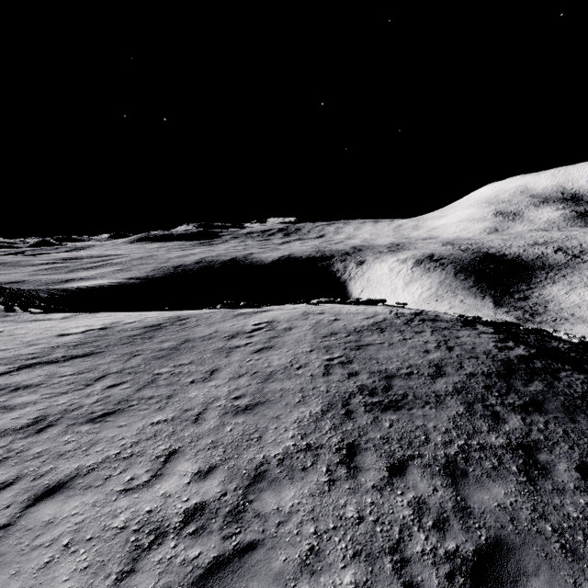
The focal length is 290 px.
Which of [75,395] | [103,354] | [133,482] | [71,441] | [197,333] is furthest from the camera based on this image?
[197,333]

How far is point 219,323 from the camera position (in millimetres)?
16578

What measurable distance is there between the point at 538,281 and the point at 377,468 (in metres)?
78.2

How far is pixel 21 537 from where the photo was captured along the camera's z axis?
5027 millimetres

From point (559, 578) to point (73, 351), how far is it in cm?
1678

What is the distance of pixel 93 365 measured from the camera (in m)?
11.8

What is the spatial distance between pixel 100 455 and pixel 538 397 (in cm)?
1240

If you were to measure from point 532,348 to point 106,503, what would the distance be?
16.8m

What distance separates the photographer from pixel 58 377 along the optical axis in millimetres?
10938

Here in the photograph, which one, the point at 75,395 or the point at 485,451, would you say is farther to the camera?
the point at 75,395

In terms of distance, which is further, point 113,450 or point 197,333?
point 197,333

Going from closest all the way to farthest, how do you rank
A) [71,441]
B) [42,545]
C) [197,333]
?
[42,545]
[71,441]
[197,333]

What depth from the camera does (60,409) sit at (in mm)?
8820

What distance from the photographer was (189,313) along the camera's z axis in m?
20.2

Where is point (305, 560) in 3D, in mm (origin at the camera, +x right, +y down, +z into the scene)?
(177, 4106, 4523)

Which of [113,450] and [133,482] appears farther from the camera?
[113,450]

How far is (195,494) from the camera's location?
5.70 metres

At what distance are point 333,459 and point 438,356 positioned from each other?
23.8 ft

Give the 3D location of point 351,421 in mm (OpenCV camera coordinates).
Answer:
(1521, 3371, 7789)

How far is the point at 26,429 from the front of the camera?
26.0 ft

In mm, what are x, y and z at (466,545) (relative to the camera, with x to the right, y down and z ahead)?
(2797, 4080, 4773)

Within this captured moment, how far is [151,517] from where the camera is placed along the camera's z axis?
526cm

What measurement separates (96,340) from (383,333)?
1439 centimetres
